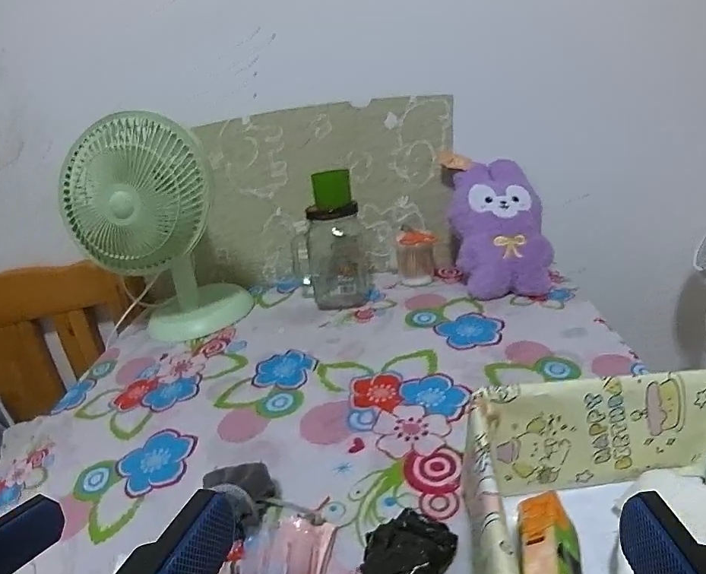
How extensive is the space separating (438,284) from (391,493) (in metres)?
0.417

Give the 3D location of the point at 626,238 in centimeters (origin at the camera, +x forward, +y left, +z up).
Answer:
(73.2, -47.9, 10.3)

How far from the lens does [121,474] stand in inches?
15.13

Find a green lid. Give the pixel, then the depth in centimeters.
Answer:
(330, 189), 61.7 centimeters

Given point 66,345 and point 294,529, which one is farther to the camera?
point 66,345

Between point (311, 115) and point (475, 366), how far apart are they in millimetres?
471

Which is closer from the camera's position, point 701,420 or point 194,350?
point 701,420

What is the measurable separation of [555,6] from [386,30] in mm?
273

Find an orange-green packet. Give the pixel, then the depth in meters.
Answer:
(552, 548), 0.185 meters

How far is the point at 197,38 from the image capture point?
2.191ft

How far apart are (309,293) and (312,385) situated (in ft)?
0.872

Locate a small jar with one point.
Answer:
(415, 255)

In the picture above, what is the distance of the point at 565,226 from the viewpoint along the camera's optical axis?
2.416ft

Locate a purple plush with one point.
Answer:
(502, 233)

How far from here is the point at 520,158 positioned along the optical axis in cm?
70.7

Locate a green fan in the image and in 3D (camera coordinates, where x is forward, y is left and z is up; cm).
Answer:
[141, 221], at (54.2, 26.4, 8.8)

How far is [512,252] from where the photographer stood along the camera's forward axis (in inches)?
24.11

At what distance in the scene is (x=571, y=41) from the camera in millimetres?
626

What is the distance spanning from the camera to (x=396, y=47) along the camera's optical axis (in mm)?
662

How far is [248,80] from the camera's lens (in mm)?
693

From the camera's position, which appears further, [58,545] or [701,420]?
[58,545]

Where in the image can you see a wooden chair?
(12, 328)

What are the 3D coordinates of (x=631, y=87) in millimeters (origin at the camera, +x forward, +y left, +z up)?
(640, -446, 361)
